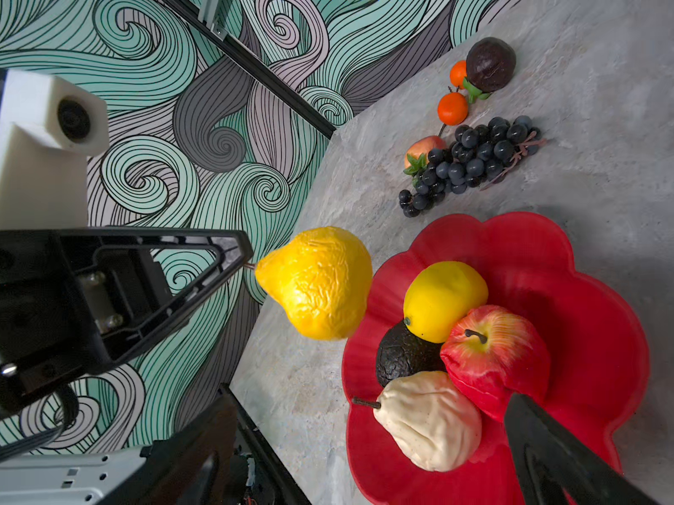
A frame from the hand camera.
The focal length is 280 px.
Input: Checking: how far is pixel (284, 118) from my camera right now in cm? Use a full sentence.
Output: The distance from the camera to pixel (284, 118) comes out to 84.9 cm.
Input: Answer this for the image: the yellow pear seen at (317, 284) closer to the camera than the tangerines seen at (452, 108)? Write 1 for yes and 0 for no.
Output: 1
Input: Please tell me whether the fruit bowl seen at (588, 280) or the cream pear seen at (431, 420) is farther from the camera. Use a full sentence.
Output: Of the fruit bowl seen at (588, 280) and the cream pear seen at (431, 420), the one sitting further away is the cream pear.
